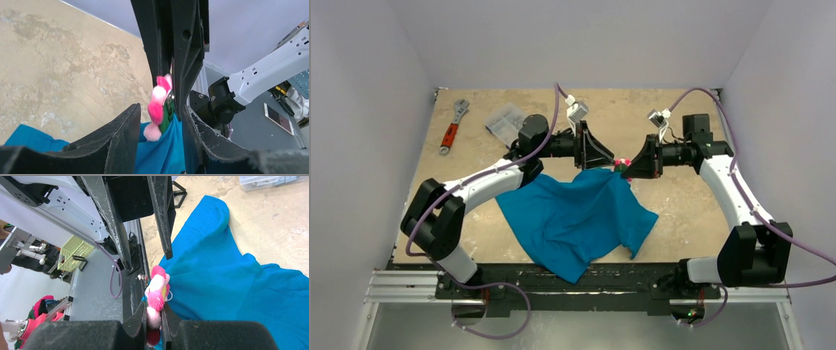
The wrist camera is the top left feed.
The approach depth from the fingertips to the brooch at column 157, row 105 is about 1 cm.
